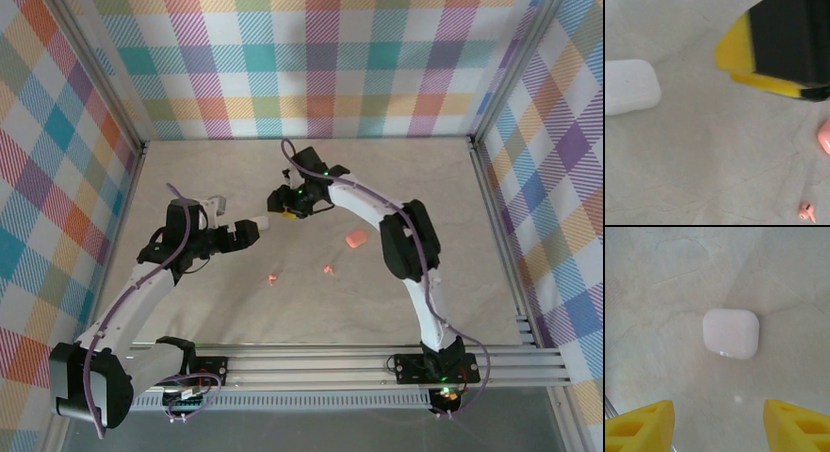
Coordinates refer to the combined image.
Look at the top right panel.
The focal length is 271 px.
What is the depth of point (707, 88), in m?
0.30
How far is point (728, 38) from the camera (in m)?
0.16
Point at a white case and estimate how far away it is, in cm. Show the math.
Pixel: (621, 86)
Edges: (616, 59), (626, 112)
Size in pixels = √((626 - 616)² + (112 - 59)²) = 54 px
True size ≈ 4.5 cm
Depth = focal length · true size / size in pixels = 271 · 4.5 / 54 = 22.6 cm
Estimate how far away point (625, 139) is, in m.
0.23
